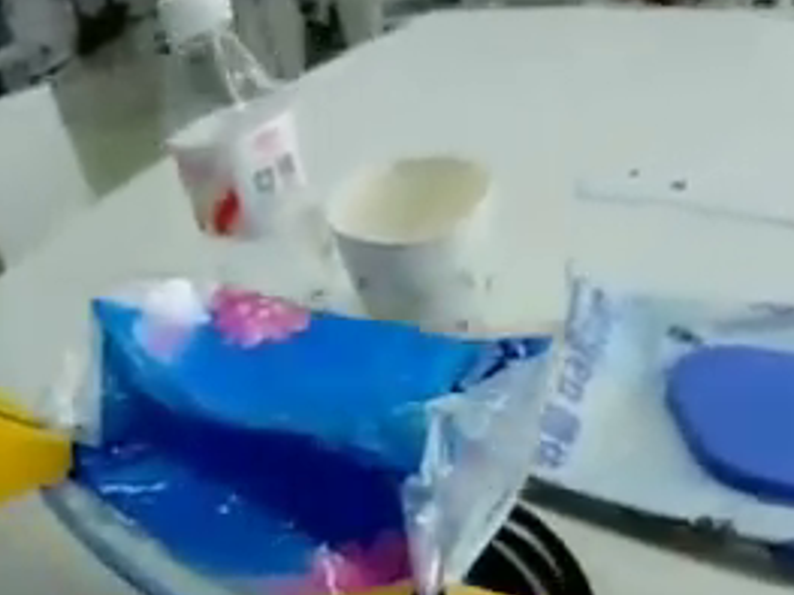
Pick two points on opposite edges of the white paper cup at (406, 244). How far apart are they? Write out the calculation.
True span: about 5.5 cm
Edges: (336, 244), (487, 244)
Span in the image = 487 - 336 = 151 px
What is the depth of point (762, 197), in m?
0.344
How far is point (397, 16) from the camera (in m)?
2.784
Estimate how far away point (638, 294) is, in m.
0.274
